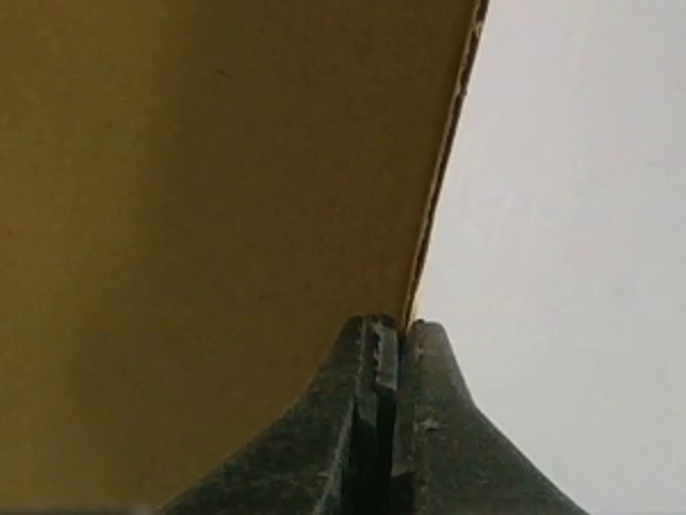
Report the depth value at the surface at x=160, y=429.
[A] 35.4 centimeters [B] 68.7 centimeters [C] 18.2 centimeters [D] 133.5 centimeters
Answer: [C]
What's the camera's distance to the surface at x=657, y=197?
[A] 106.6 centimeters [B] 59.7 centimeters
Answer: [B]
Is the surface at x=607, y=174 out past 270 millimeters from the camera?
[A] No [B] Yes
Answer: [B]
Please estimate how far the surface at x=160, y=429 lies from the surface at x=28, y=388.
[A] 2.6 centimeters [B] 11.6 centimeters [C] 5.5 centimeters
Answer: [A]
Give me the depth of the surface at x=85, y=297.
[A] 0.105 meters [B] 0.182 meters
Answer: [B]
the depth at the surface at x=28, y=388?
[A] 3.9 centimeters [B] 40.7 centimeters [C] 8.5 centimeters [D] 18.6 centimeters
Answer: [D]
